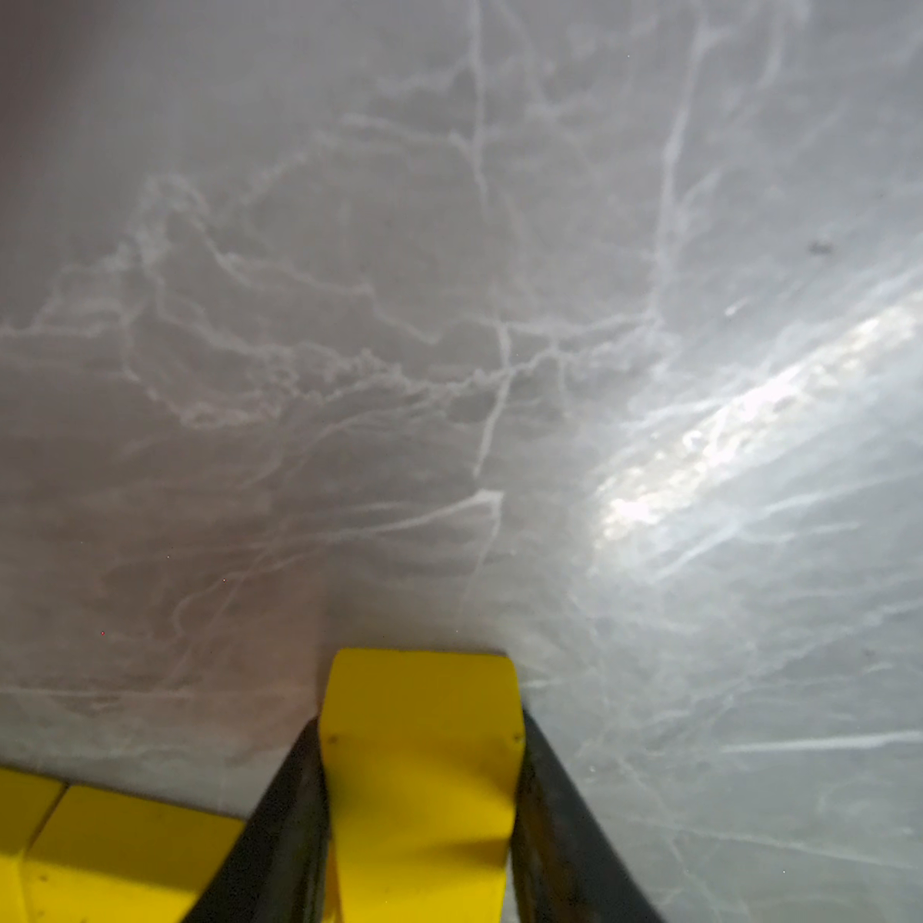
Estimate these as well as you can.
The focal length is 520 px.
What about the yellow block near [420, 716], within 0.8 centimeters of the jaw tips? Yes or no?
no
